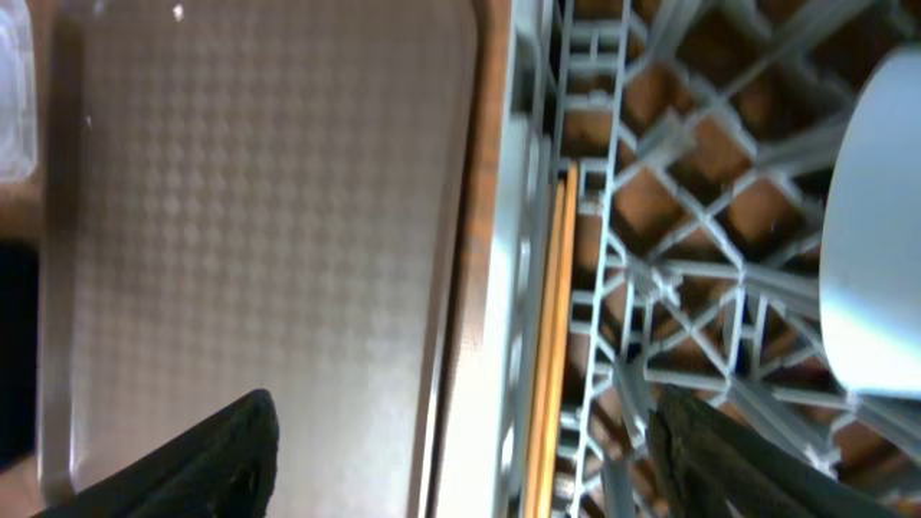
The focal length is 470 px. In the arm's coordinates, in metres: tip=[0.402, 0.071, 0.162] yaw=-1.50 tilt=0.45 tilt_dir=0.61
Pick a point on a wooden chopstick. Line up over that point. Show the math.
Wooden chopstick: at (559, 331)
Where the gripper would land: (506, 348)
Gap right in the picture ≈ 0.015 m
Gap up in the picture ≈ -0.008 m (measured parallel to the ground, though from here the point appears above the landing spot)
Picture right, in the arm's axes = (cos(yaw), sin(yaw)) = (cos(-1.50), sin(-1.50)) = (0.071, -0.997)
Picture up, in the arm's axes = (-sin(yaw), cos(yaw)) = (0.997, 0.071)
Move = gap right × picture right + gap up × picture up = 0.015 × (0.071, -0.997) + (-0.008) × (0.997, 0.071) = (-0.007, -0.016) m
Target = tip + move = (0.402, 0.071) + (-0.007, -0.016) = (0.395, 0.055) m
Distance to move = √((-0.007)² + (-0.016)²) = 0.017 m
Lined up before the move (within 0.02 m)? 0.017 < 0.02, so yes
